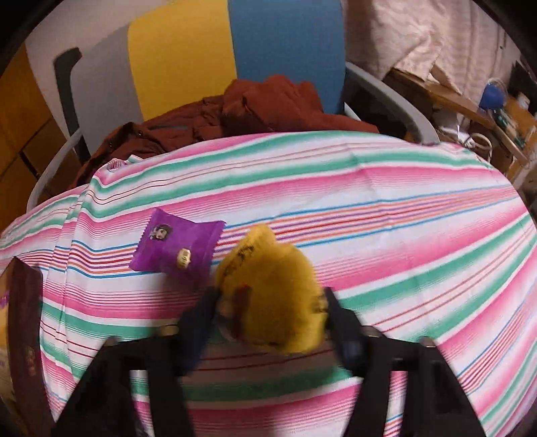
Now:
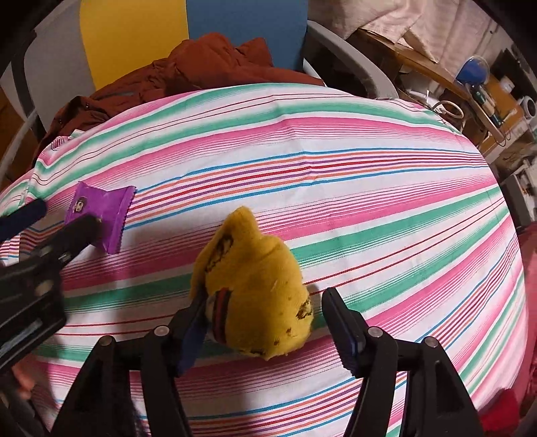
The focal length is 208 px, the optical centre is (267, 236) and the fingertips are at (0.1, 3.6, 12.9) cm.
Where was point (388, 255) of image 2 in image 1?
[452, 288]
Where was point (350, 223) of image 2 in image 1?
[424, 263]
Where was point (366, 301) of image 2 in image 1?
[437, 330]
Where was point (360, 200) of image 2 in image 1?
[428, 242]
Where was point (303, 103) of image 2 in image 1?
[374, 152]
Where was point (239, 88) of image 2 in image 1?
[314, 134]
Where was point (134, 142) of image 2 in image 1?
[214, 177]
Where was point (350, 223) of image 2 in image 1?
[423, 262]
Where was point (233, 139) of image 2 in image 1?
[318, 184]
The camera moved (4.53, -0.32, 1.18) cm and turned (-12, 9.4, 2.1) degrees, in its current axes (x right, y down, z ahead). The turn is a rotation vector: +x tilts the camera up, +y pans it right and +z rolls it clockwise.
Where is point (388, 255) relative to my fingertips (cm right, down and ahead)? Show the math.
In image 1: (452, 288)
Lens distortion: too large to triangulate
Estimated depth ≈ 14.1 cm
Right of the camera ≈ 9.4 cm
Down from the camera ≈ 1.5 cm
From the fingertips = (right, down, depth) - fingertips = (9.4, 1.5, 14.1) - (0.1, 3.6, 12.9) = (9.3, -2.1, 1.2) cm
Would the fingertips close on that exact spot? no
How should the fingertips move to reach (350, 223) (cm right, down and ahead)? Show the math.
In image 1: (424, 263)
Lens distortion: too large to triangulate
Estimated depth ≈ 14.7 cm
Right of the camera ≈ 6.3 cm
Down from the camera ≈ -1.0 cm
From the fingertips = (right, down, depth) - fingertips = (6.3, -1.0, 14.7) - (0.1, 3.6, 12.9) = (6.2, -4.6, 1.8) cm
Would the fingertips close on that exact spot? no
